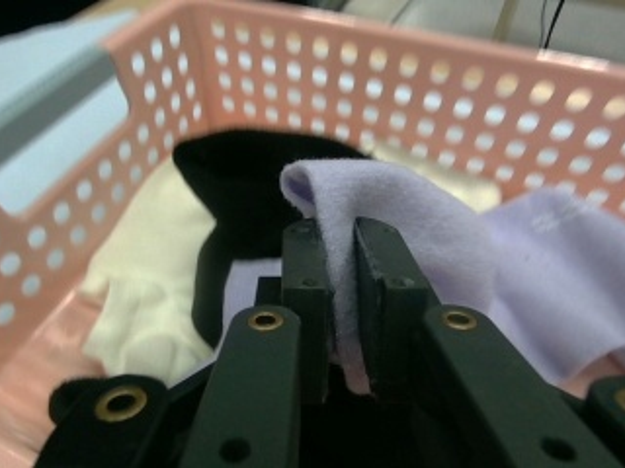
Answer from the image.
What's the camera depth reading for point (178,246)? (Unit: centimeters) Roughly is fine. Return JSON.
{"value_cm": 21}

Hey, which is nearer the camera, point (65,334) or point (405,96)? Return JSON.
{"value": "point (65,334)"}

Please determine how far apart point (409,123) and point (166,47) are. (Unit: centimeters) Roughly is fine. Return JSON.
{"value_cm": 13}

